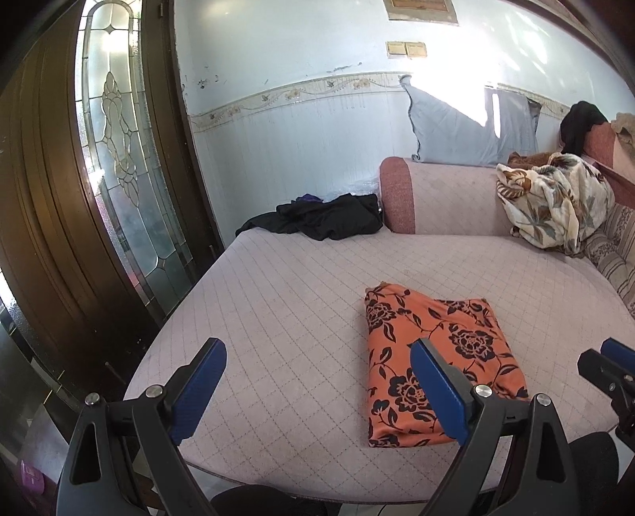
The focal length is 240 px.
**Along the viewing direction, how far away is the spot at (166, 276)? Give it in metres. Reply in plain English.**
About 0.852 m from the camera.

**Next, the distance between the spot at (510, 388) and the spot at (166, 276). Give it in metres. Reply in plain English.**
I get 1.067 m.

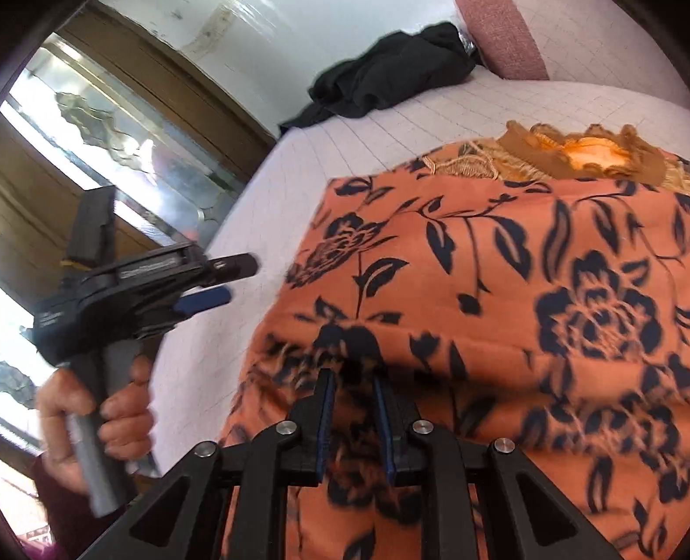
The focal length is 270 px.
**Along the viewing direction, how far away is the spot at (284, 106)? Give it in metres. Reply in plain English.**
About 0.861 m from the camera.

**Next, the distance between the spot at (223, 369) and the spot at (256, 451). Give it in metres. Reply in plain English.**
I get 0.221 m.

